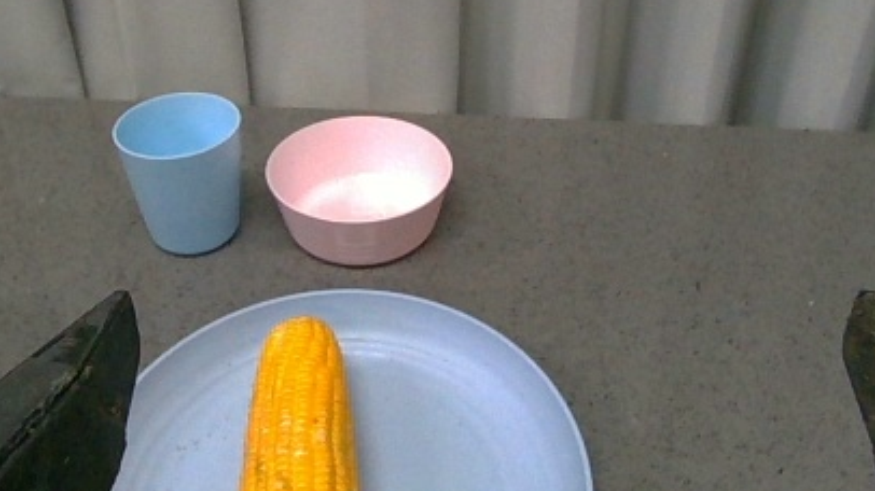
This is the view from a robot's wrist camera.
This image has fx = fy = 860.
tip-to-corn offset - 0.05 metres to the left; 0.23 metres down; 0.15 metres forward
